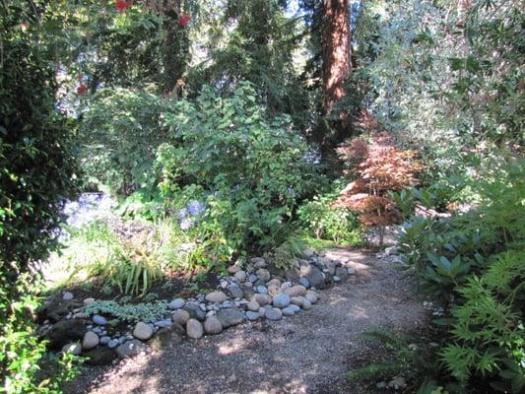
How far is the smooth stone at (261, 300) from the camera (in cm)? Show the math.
Edges: (251, 298), (271, 301)
True size ≈ 17.7 cm
Size in pixels = √((271 − 251)² + (301 − 298)²) = 20 px
Focal length ≈ 410 px
Depth = focal length × true size / size in pixels = 410 × 17.7 / 20 = 362.9 cm
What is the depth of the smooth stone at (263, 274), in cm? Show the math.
Edges: (256, 274), (270, 275)
True size ≈ 14.1 cm
Size in pixels = √((270 − 256)² + (275 − 274)²) = 14 px
Depth = focal length × true size / size in pixels = 410 × 14.1 / 14 = 412.9 cm
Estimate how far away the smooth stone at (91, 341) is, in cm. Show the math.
Edges: (89, 330), (89, 350)
True size ≈ 13.6 cm
Size in pixels = 350 − 330 = 20 px
Depth = focal length × true size / size in pixels = 410 × 13.6 / 20 = 278.8 cm
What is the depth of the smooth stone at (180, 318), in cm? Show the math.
Edges: (172, 317), (190, 317)
True size ≈ 14.1 cm
Size in pixels = 190 − 172 = 18 px
Depth = focal length × true size / size in pixels = 410 × 14.1 / 18 = 321.2 cm
